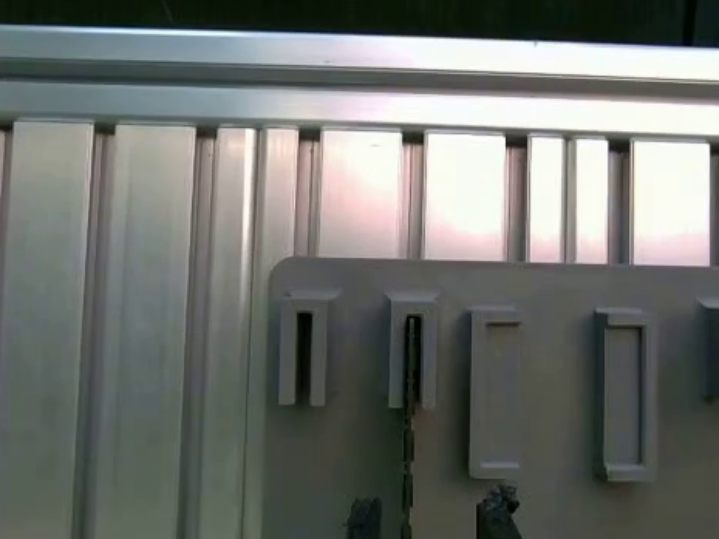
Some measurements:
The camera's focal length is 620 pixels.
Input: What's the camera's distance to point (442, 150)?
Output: Roughly 0.233 meters
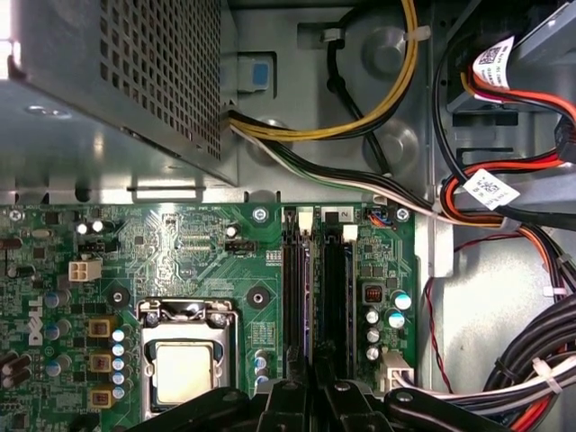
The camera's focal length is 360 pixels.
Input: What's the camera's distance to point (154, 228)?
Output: Roughly 0.188 meters
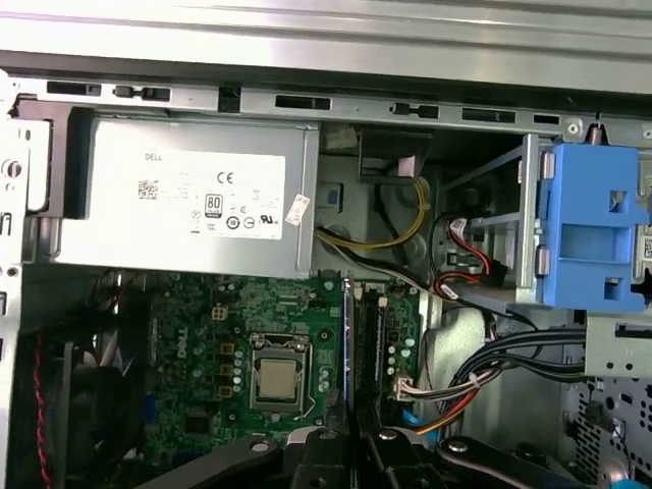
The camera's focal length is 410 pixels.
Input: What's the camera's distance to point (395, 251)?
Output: Roughly 0.357 meters
